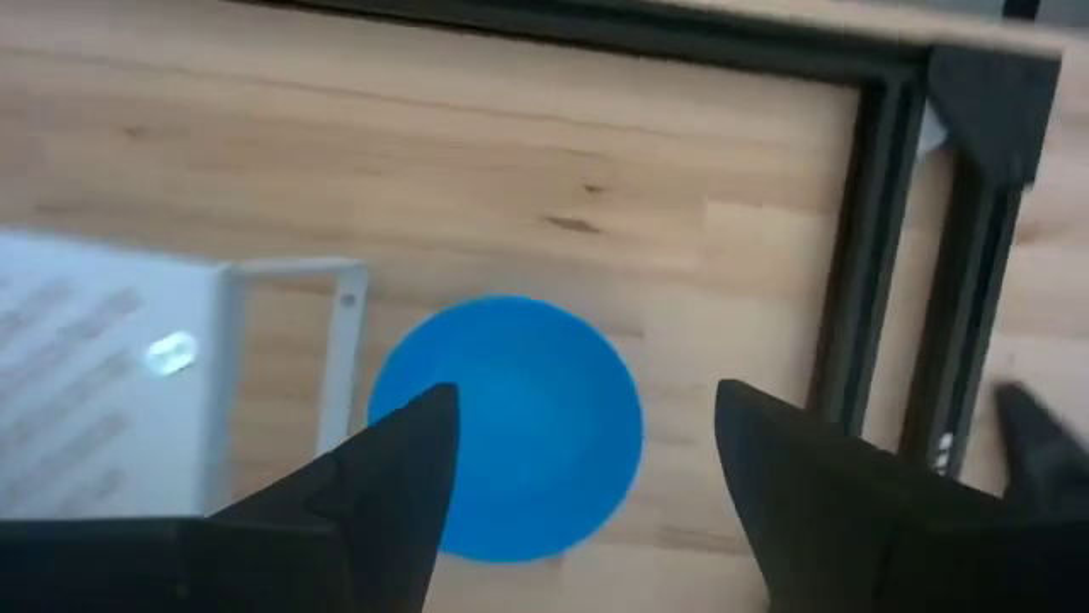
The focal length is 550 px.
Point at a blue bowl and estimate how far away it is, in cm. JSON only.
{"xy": [550, 448], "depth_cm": 27.9}
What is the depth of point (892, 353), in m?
0.29
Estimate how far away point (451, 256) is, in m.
0.28
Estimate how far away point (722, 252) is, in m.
0.28
